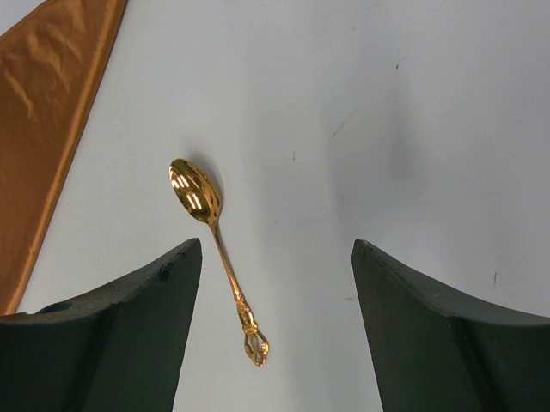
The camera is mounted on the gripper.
Check whether the distance from the camera to the spot at (253,221) is below 0.19 m. (Y/N)
N
Check whether the distance from the camera to the spot at (493,194) is below 0.12 m. (Y/N)
N
Check whether the distance from the camera to the spot at (445,372) is below 0.05 m. (Y/N)
N
Check whether the distance from the camera to the spot at (74,81) is below 0.16 m. (Y/N)
N
Check whether the distance from the camera to the spot at (239,167) is below 0.2 m. (Y/N)
N
